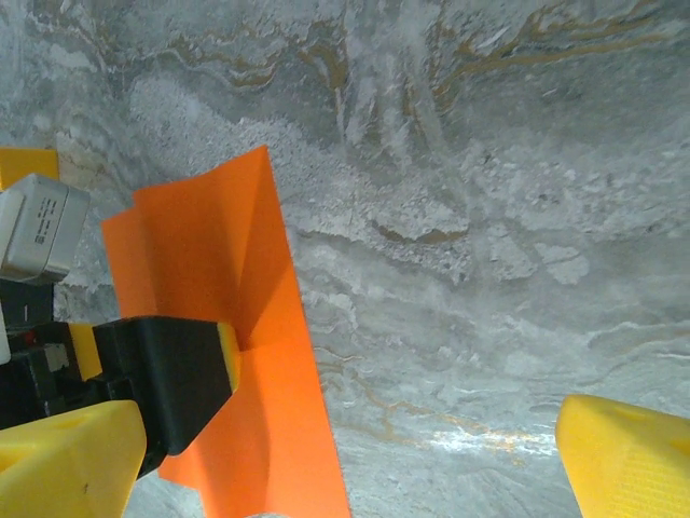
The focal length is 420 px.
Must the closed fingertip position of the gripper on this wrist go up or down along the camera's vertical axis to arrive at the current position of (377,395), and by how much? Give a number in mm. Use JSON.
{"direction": "down", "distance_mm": 24}

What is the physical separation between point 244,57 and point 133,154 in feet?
0.377

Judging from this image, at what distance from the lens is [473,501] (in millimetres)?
166

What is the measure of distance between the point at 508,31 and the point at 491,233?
65mm

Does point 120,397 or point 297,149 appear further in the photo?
point 297,149

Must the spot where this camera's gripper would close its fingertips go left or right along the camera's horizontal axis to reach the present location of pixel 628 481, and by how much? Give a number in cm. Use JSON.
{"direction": "right", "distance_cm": 4.8}

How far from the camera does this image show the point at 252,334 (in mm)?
227

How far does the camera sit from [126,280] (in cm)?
29.8

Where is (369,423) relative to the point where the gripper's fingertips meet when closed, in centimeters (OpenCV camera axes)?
(0.9, 3.9, 9.7)

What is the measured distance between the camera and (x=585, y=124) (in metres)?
0.125

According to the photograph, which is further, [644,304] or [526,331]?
[526,331]

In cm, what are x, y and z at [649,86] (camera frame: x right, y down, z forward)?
(8.4, -4.8, 11.5)

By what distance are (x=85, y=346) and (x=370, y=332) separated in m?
0.120

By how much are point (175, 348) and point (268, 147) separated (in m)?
0.100

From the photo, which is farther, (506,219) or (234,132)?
(234,132)

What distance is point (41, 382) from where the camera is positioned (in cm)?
15.4

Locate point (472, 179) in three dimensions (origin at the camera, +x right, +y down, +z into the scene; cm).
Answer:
(4.4, -2.8, 14.7)

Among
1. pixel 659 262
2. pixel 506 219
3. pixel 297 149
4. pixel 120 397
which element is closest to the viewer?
pixel 659 262

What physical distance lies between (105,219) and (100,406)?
10.06 inches

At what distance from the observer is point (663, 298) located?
0.395 ft

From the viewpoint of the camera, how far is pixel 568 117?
127 millimetres

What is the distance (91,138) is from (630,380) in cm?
34.1

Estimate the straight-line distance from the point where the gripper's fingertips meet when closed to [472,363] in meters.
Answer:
0.079

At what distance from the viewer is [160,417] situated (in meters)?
0.173

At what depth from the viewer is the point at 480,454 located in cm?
16.1

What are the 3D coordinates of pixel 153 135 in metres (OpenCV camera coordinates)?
(-0.117, -0.075, 0.253)

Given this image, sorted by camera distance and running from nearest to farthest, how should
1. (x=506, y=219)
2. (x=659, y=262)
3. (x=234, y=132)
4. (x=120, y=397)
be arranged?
(x=659, y=262) → (x=506, y=219) → (x=120, y=397) → (x=234, y=132)
